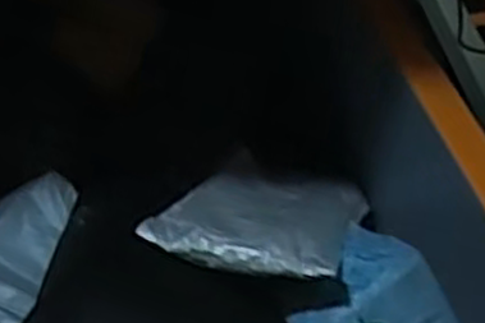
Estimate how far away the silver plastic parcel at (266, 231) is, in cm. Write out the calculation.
Opposite edges: (139, 224), (345, 240)
True size ≈ 16.4 cm
Size in the image = √((345 − 139)² + (240 − 224)²) = 207 px
Focal length ≈ 900 px
Distance from the camera = focal length × true size ÷ size in the image = 900 × 16.4 ÷ 207 = 71.3 cm
